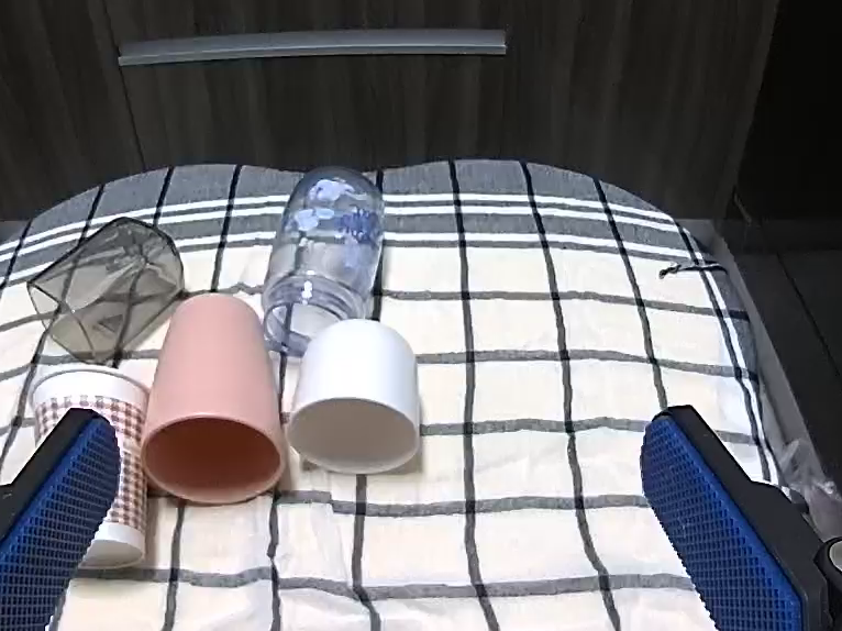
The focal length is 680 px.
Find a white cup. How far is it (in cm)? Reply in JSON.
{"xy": [354, 420], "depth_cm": 32.6}
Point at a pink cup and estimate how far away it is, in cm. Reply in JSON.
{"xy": [213, 440], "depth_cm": 35.0}
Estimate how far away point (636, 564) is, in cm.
29.7
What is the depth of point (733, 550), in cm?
7.5
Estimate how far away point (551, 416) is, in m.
0.378
